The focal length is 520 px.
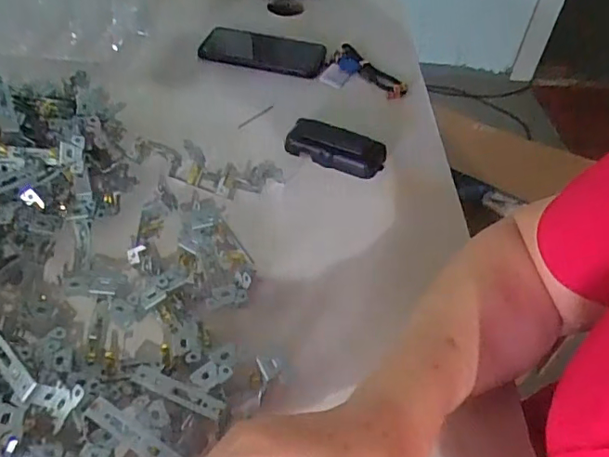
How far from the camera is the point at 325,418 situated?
0.252m

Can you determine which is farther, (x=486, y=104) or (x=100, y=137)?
(x=486, y=104)

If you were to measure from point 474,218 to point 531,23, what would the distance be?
5.441 ft

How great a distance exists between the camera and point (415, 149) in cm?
60.1

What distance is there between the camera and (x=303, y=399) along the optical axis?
14.73 inches

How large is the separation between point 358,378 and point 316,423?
0.155 m

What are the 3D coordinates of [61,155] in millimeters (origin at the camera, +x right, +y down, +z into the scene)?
(-214, -64, 456)

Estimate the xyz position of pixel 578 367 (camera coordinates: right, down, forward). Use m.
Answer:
(0.141, 0.071, 0.265)

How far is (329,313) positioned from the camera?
1.430 ft

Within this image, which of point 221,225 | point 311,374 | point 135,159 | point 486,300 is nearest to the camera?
point 486,300

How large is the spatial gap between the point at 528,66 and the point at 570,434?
2.559 metres

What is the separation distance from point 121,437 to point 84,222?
211 mm

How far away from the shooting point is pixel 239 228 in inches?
18.76

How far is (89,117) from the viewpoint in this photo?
20.04 inches

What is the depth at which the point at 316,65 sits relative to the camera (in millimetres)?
742

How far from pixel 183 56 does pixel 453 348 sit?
21.48 inches

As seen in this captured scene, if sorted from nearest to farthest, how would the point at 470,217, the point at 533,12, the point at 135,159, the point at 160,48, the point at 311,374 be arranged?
the point at 311,374
the point at 135,159
the point at 160,48
the point at 470,217
the point at 533,12

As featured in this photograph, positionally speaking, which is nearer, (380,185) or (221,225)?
(221,225)

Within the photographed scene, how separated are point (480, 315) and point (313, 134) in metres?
0.296

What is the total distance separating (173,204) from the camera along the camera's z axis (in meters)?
0.487

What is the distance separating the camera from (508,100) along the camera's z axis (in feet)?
8.304

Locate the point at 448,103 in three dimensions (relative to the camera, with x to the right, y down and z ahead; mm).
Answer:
(711, -615, 2542)

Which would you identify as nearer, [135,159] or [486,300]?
[486,300]
